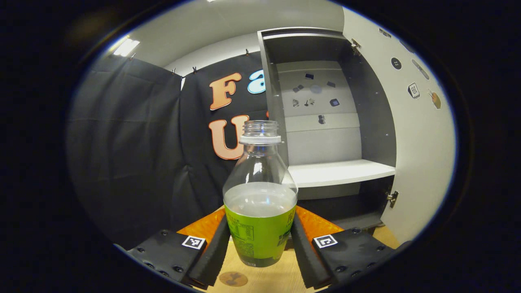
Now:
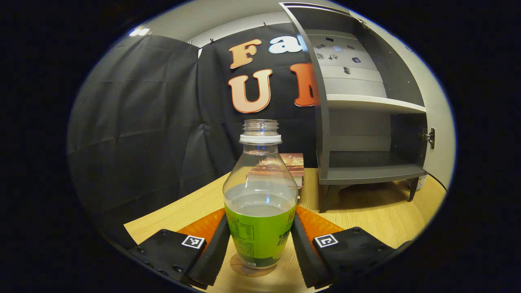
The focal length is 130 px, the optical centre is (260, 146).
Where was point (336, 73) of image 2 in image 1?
[310, 125]
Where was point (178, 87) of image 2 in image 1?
[161, 127]
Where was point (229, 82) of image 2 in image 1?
[210, 125]
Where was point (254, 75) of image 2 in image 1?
[232, 120]
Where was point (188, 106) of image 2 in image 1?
[172, 147]
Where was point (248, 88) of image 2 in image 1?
[227, 134]
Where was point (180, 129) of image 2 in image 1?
[166, 171]
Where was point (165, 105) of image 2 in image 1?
[150, 147]
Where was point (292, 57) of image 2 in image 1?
[269, 100]
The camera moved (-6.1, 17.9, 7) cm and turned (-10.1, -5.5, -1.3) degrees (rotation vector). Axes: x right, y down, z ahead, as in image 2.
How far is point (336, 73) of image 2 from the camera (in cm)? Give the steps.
In image 1: (310, 125)
Lens distortion: too large to triangulate
Depth ≈ 42.7 cm
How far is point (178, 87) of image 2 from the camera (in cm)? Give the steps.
In image 1: (161, 127)
Lens distortion: too large to triangulate
Depth ≈ 71.3 cm
